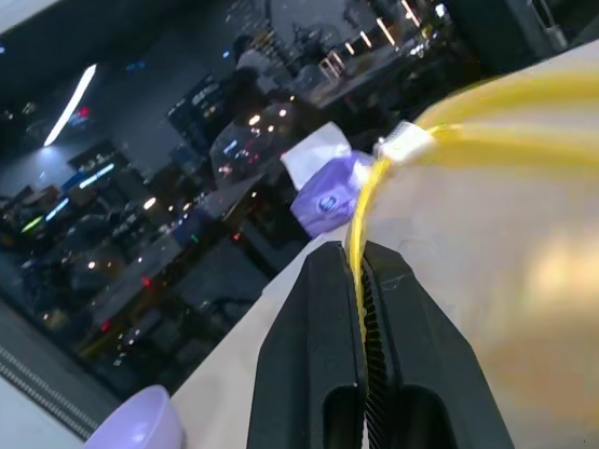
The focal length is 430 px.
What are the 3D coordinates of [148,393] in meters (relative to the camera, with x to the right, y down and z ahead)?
(-0.149, 0.167, 0.423)

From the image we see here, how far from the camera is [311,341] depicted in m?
0.066

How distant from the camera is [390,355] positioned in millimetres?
64

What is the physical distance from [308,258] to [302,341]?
20 mm

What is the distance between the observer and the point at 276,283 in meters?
0.578

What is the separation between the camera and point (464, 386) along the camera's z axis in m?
0.061

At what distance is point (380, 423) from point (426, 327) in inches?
0.64

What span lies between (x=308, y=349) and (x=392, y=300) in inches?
0.65

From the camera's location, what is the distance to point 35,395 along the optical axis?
0.642 meters

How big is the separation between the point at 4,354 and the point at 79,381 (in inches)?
4.62

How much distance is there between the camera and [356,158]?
1.913ft

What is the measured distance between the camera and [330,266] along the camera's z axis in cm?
8.0

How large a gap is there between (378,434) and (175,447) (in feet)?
1.259

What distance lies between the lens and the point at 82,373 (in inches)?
27.89

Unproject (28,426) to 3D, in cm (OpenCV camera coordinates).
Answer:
(-38.6, 28.9, 61.3)

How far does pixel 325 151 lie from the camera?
1.987 feet

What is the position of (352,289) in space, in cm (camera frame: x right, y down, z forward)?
(0.9, 1.1, 7.5)
